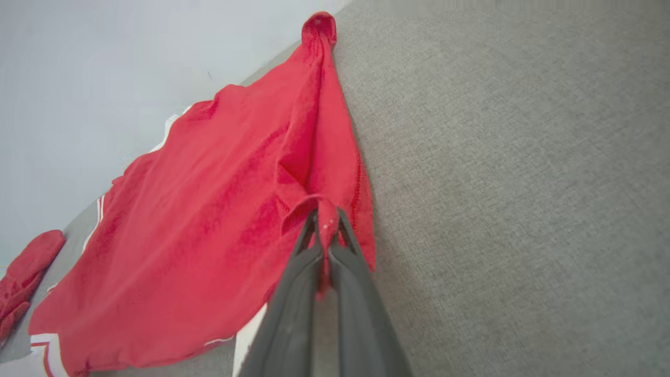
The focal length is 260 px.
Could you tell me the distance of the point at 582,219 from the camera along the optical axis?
111 mm

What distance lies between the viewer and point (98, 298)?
254mm

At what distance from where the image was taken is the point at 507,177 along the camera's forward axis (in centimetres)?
13.4

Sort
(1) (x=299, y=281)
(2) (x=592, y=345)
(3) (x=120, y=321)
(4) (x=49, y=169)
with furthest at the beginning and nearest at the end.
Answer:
(4) (x=49, y=169), (3) (x=120, y=321), (2) (x=592, y=345), (1) (x=299, y=281)

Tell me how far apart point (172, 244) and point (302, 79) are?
0.198 metres

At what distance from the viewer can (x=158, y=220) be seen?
0.262 metres

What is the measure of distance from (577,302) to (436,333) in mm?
59

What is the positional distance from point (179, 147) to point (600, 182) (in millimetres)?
400

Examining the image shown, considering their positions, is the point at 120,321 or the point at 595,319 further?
the point at 120,321

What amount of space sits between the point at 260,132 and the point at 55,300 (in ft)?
1.042

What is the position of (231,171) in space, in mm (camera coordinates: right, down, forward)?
(-91, -14, 230)

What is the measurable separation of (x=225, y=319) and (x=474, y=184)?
0.174m

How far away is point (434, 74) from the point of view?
0.190 meters

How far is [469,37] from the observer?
19.5 centimetres

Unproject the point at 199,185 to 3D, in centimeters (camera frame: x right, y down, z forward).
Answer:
(-13.4, -0.2, 25.7)

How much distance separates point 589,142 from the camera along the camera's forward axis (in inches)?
4.77

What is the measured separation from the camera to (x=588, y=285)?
0.333 feet

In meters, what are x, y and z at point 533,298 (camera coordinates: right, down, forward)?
(0.087, 0.049, 0.109)

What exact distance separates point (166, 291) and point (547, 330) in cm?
24.9

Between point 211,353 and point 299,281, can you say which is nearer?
point 299,281

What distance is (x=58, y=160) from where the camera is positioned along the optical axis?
61.2 centimetres

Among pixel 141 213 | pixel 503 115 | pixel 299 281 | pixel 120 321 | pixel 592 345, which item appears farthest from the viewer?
pixel 141 213
